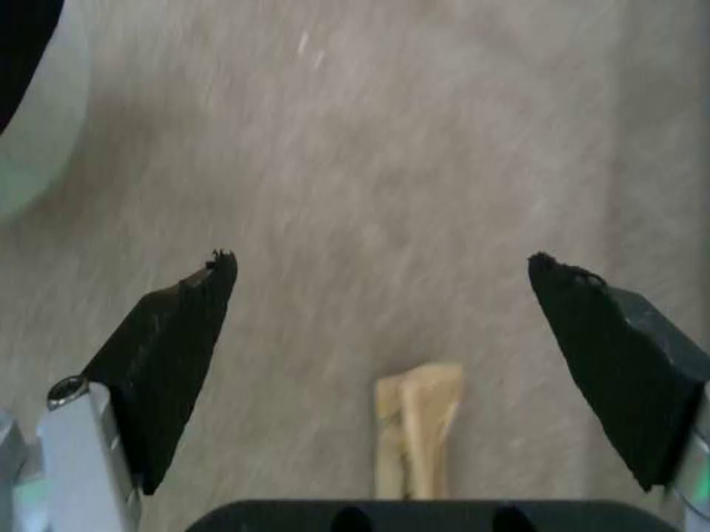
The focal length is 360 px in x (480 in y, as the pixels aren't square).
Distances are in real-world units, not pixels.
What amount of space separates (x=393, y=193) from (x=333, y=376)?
0.174m

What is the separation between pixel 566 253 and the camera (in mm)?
421

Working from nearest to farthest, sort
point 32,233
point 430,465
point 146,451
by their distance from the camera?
point 146,451, point 430,465, point 32,233

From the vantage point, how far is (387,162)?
43.5 cm

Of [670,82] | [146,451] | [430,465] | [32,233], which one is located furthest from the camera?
[670,82]

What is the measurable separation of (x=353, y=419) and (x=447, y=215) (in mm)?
204

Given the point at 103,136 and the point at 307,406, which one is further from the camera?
the point at 103,136

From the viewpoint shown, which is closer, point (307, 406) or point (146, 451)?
point (146, 451)

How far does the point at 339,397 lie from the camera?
0.343 meters

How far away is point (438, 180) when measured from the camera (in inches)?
17.12

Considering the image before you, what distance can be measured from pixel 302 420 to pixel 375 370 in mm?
77

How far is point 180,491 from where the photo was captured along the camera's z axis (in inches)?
11.98

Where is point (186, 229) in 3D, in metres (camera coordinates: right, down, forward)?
(-0.180, -0.030, 0.380)

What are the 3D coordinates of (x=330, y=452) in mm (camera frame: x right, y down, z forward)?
(-23, 126, 326)

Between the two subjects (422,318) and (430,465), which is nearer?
(430,465)

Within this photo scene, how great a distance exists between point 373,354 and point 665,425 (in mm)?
290

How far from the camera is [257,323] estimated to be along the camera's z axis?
35.7 cm

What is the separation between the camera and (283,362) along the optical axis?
34.7cm

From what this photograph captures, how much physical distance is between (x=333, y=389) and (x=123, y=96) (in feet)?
1.174

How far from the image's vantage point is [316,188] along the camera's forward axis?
0.413 metres

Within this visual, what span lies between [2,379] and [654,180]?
2.421ft

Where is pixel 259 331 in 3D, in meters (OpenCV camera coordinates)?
(-0.096, 0.047, 0.354)

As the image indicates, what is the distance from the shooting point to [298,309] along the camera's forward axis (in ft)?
1.200
